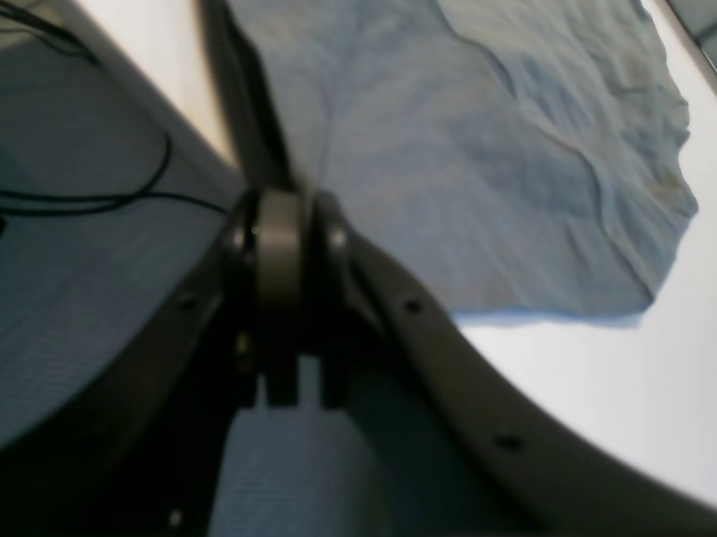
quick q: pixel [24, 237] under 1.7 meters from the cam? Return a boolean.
true
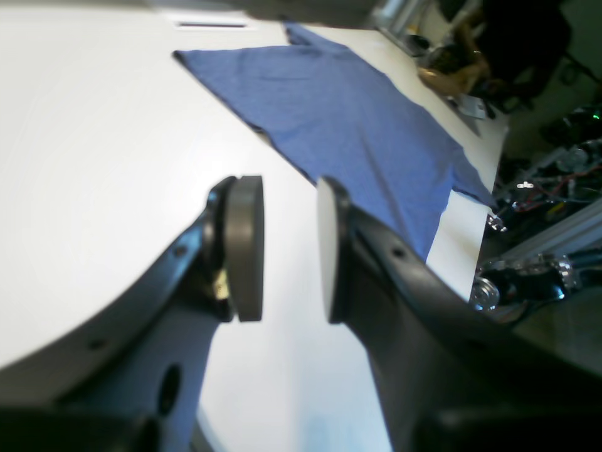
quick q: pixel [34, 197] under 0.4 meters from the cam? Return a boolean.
true
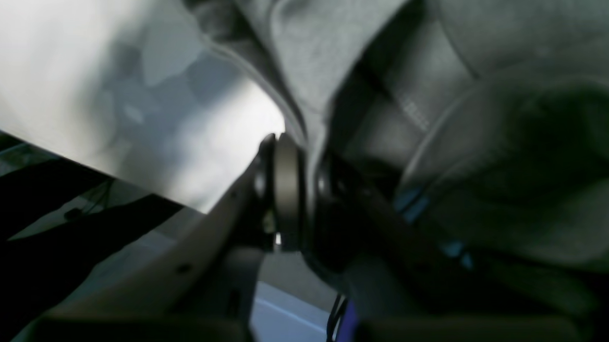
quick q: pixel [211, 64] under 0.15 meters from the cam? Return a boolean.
false
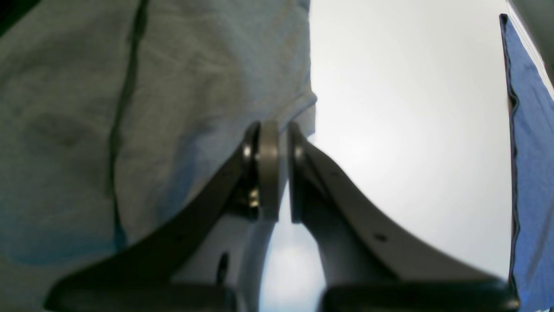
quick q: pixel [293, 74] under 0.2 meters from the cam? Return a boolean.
true
